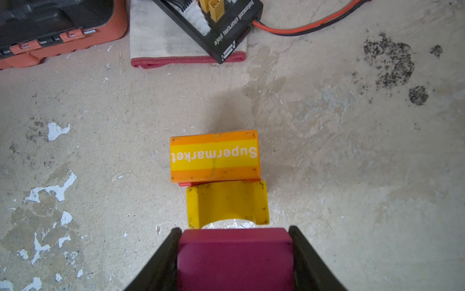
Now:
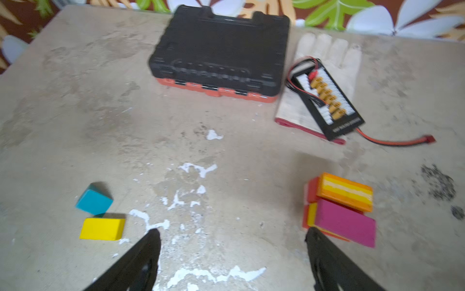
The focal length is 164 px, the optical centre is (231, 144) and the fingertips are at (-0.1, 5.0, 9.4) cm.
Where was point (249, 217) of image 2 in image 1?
[139, 227]
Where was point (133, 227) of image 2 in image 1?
out of view
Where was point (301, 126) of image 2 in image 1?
[173, 57]
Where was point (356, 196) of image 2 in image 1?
[230, 160]
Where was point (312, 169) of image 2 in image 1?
[208, 120]
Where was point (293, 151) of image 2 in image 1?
[177, 103]
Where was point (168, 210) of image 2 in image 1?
[33, 265]
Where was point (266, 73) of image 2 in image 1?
out of view
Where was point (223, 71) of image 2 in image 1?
out of view
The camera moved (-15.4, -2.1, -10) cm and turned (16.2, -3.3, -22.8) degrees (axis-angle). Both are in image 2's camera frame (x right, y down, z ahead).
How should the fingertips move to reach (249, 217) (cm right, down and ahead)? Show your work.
In image 1: (139, 227)
Lens distortion: small
With the camera's turn undone = (139, 227) rotated by (-16.2, 3.3, 22.8) degrees = (99, 240)
Disparity in x = 99 - 249 = -150 px
Pixels from centre = 99 - 231 = -132 px
Depth = (focal length * move right - pixels from centre * move ahead) / disparity = (164 * (-15.4) - (-132) * (-10)) / (-150) = (-2525.6 - 1320) / (-150) = -3845.6 / (-150) = 25.6 cm
Right of the camera: about 2.8 cm
Down from the camera: about 10.7 cm
Offset = (right, down, depth) - fingertips = (2.8, 10.7, 25.6) - (-0.1, 5.0, 9.4) = (2.9, 5.7, 16.2) cm
Between the fingers? no
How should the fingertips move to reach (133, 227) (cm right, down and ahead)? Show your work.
In image 1: out of view, so can't triangulate
Depth: about 26.4 cm
Right of the camera: about -15.9 cm
Down from the camera: about 12.5 cm
Offset = (right, down, depth) - fingertips = (-15.9, 12.5, 26.4) - (-0.1, 5.0, 9.4) = (-15.8, 7.5, 17.0) cm
Between the fingers? no
